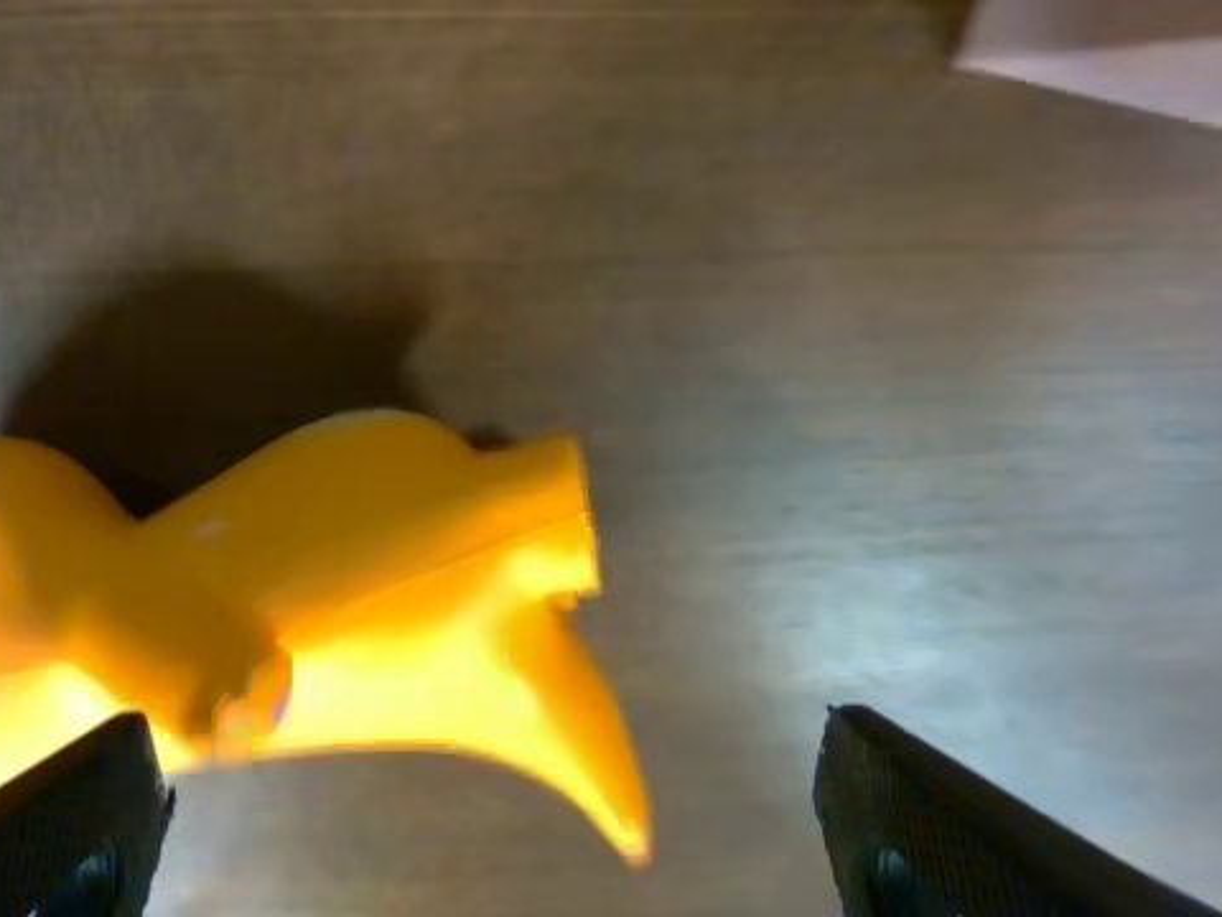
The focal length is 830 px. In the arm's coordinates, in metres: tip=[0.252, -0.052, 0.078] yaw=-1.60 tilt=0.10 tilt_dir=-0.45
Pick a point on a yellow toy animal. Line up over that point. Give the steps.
Yellow toy animal: at (324, 612)
Spot straight below the gripper: (486, 601)
Offset right in the picture ≈ -0.024 m
Offset up in the picture ≈ 0.001 m
Picture right, in the arm's axes = (cos(yaw), sin(yaw)) = (cos(-1.60), sin(-1.60)) = (-0.029, -1.000)
Picture up, in the arm's axes = (-sin(yaw), cos(yaw)) = (1.000, -0.029)
Move = offset right × picture right + offset up × picture up = -0.024 × (-0.029, -1.000) + 0.001 × (1.000, -0.029) = (0.002, 0.024) m
New position = tip + move = (0.252, -0.052) + (0.002, 0.024) = (0.254, -0.028) m
Length of the move = √(0.002² + 0.024²) = 0.024 m
Already lined up (within 0.02 m)? 0.024 ≥ 0.02, so no
